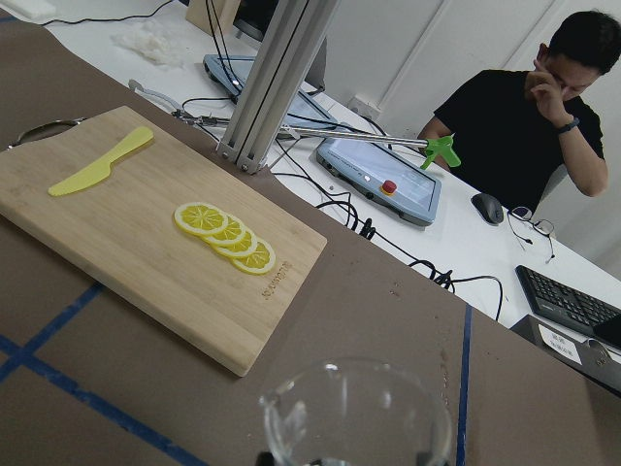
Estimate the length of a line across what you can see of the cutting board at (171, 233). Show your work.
Real size ≈ 32.3 cm
Edge pixels: (36, 142), (285, 309)
Size in pixels = √((285 − 36)² + (309 − 142)²) = 300 px
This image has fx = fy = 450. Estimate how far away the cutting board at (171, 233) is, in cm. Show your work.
Depth = focal length × real size ÷ size in pixels = 450 × 32.3 ÷ 300 = 48.4 cm
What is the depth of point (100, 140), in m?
0.531
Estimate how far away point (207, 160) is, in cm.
59.9
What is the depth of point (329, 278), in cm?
57.2
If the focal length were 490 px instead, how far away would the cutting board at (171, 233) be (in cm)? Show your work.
Depth = focal length × real size ÷ size in pixels = 490 × 32.3 ÷ 300 = 52.8 cm
